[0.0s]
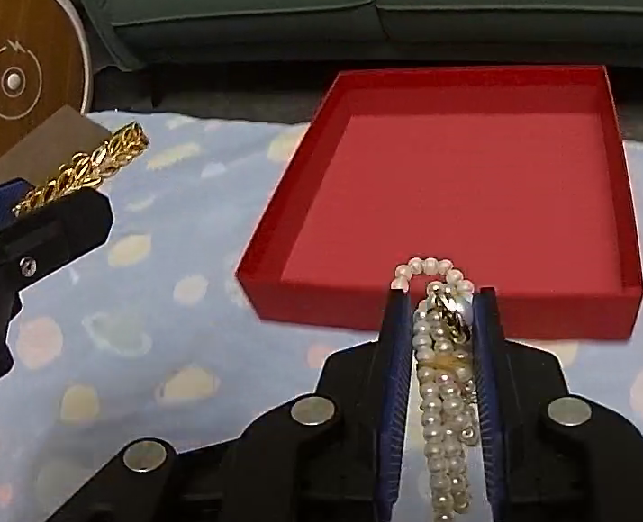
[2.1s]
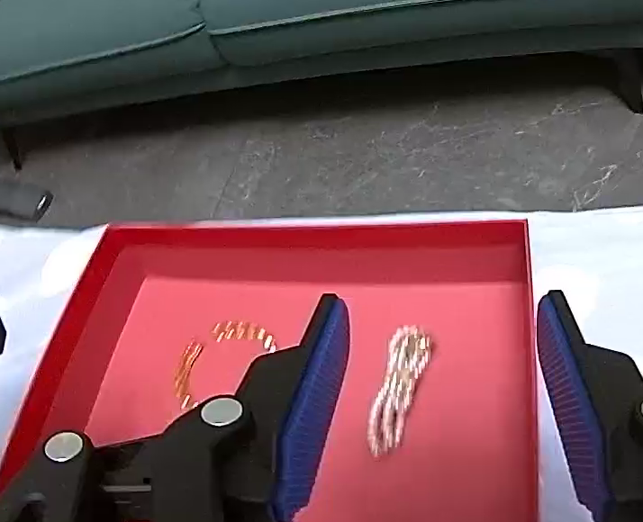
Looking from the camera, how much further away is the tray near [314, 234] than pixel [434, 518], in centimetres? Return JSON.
{"answer_cm": 6.2}
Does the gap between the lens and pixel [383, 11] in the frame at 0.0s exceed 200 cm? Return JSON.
{"answer": false}
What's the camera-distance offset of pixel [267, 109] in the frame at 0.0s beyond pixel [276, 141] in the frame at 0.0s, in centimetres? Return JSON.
{"answer_cm": 80.8}
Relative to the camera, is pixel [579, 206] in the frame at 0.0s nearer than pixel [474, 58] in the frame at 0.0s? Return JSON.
{"answer": true}
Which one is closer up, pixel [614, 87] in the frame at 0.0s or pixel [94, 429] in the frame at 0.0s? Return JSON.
{"answer": "pixel [94, 429] in the frame at 0.0s"}
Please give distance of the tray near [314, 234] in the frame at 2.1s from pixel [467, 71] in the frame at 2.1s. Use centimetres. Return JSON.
{"answer_cm": 87.1}
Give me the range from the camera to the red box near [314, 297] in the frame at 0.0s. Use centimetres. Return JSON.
{"answer_cm": 32.9}
